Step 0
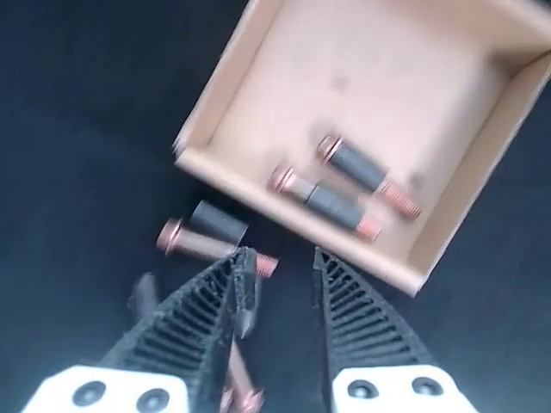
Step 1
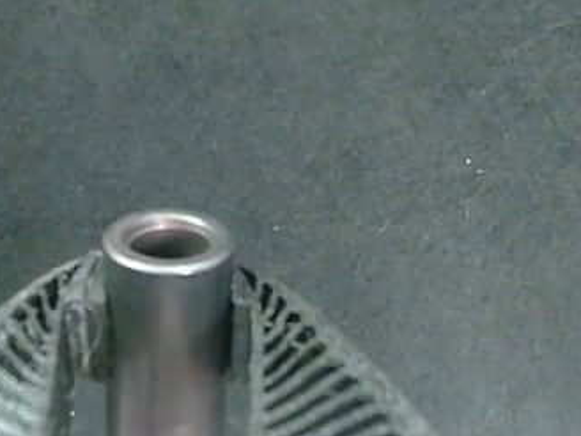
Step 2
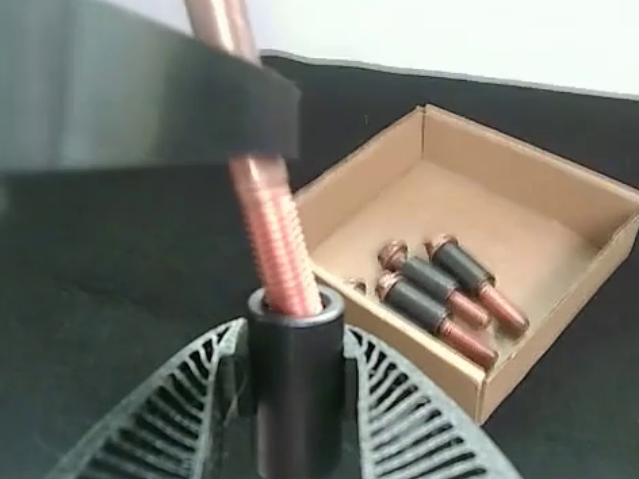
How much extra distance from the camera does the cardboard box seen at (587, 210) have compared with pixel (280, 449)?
Depth difference is 9.8 inches.

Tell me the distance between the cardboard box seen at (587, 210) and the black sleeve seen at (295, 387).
approx 12.0 inches

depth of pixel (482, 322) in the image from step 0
Somewhere near 10.1 inches.

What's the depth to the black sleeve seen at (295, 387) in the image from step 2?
That's 4.7 inches.

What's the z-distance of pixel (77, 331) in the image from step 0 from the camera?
It's 10.9 inches away.

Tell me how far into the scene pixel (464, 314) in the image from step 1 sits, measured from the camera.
9.2 inches.

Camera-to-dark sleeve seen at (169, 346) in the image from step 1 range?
4.6 inches, roughly.

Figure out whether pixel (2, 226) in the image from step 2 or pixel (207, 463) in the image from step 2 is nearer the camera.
That would be pixel (207, 463) in the image from step 2.

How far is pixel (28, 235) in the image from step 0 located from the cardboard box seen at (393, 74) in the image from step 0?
Close to 10.8 inches.

